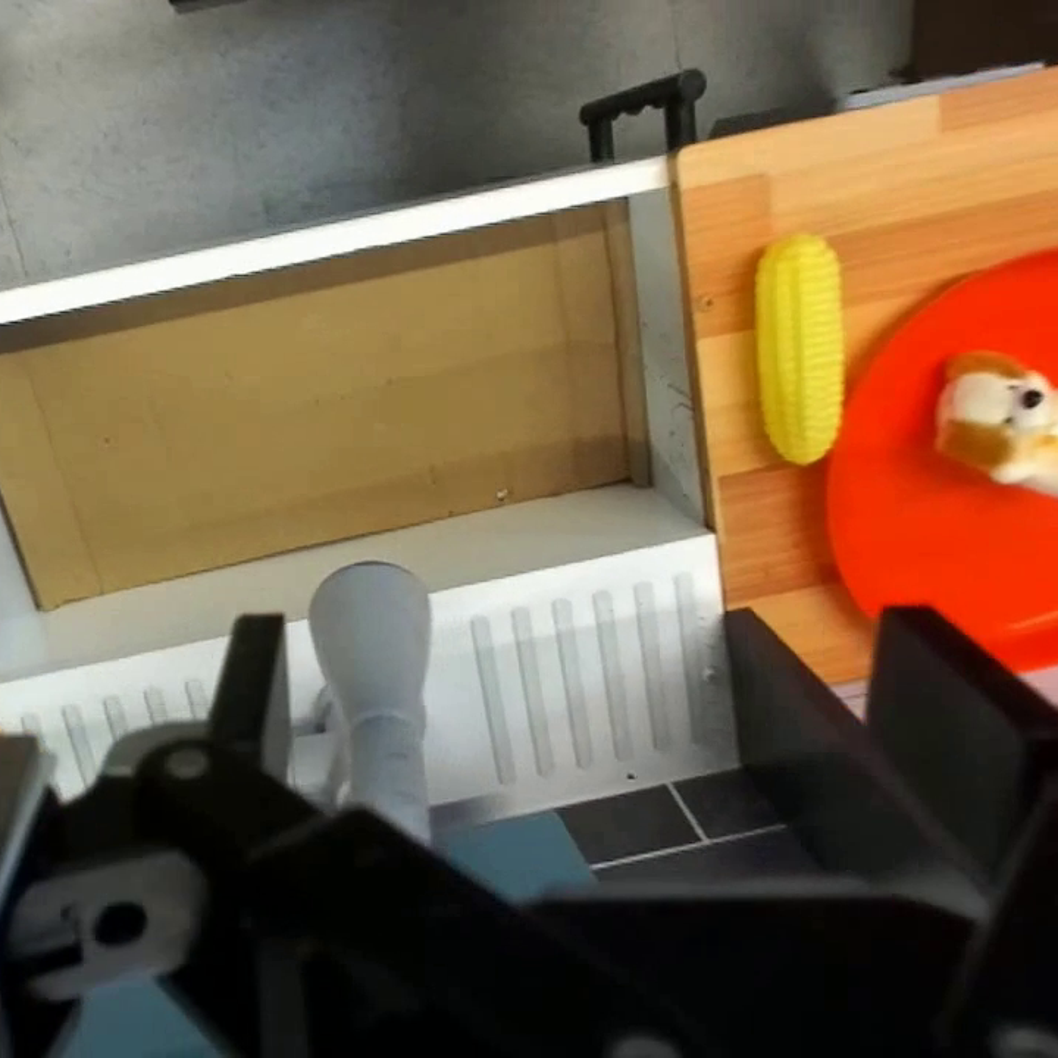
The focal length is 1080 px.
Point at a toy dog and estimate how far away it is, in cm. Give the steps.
Location: (1011, 420)
Edges: (1012, 484), (1040, 375)
Span in pixels = sqrt((1040 - 1012)**2 + (484 - 375)**2) = 113 px
Actual span ~ 4.3 cm
Distance = focal length * actual span / span in pixels = 1080 * 4.3 / 113 = 41.1 cm
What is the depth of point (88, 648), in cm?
48.7
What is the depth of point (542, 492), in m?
0.560
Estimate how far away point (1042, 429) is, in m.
0.420
